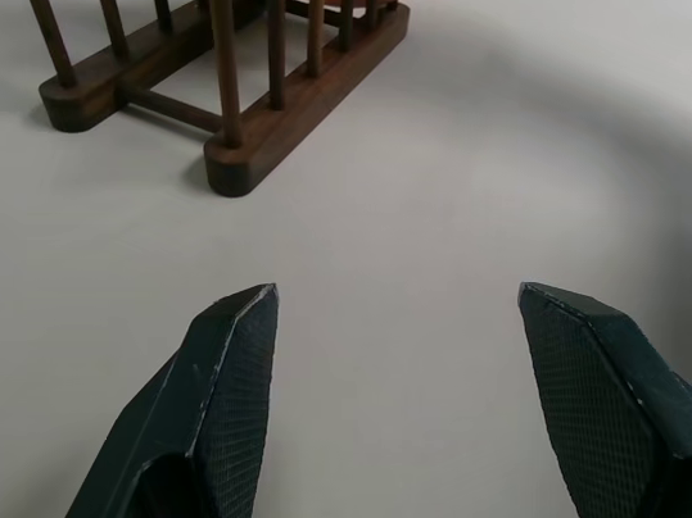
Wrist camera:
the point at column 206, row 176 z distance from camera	24.2 centimeters.
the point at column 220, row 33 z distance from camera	19.1 centimeters.
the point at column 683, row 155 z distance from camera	28.8 centimeters.
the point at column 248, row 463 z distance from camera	7.6 centimeters.
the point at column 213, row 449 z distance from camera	6.5 centimeters.
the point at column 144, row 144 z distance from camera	25.3 centimeters.
